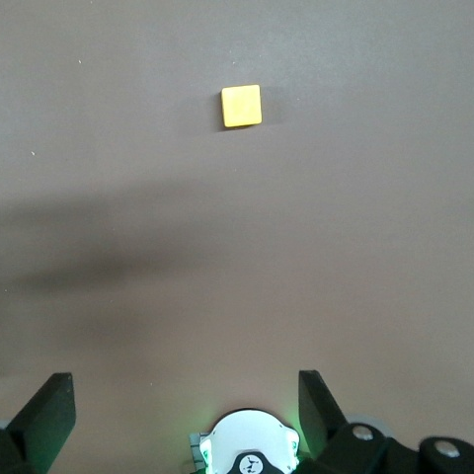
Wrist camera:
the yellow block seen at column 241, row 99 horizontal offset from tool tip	Right by 54 millimetres.
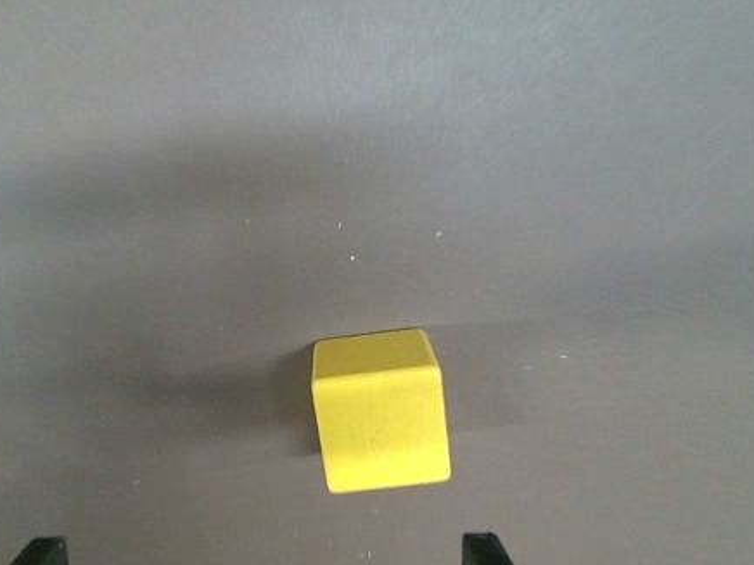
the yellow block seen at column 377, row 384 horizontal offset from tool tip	Right by 37 millimetres.
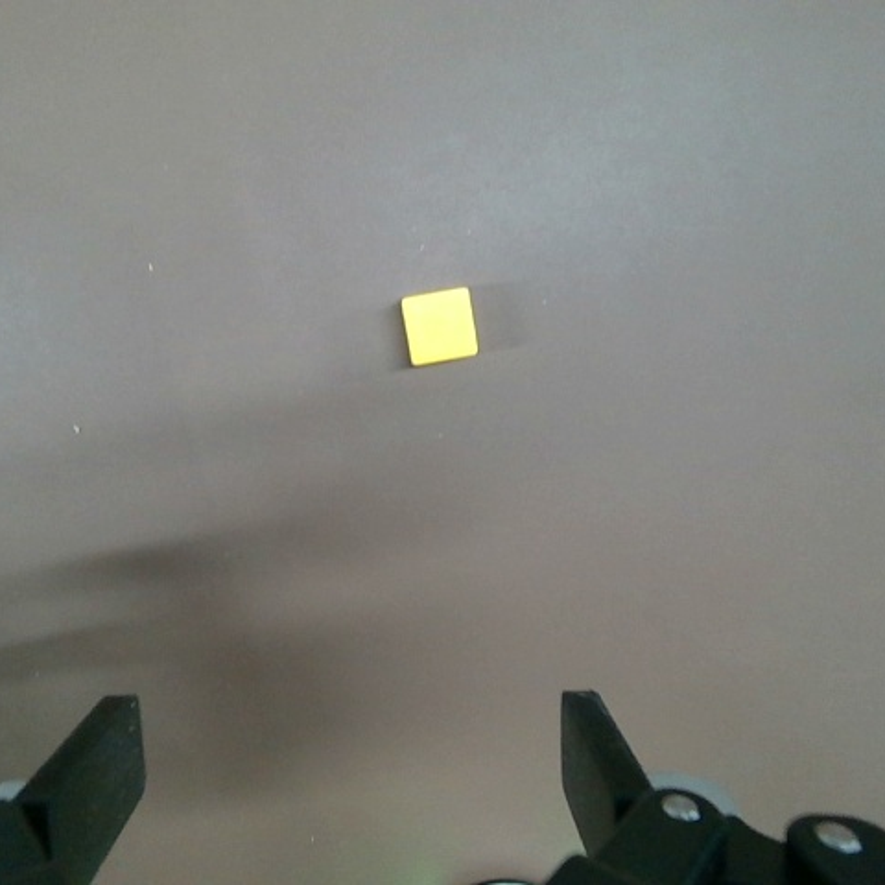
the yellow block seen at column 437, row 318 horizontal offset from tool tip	Right by 43 millimetres.
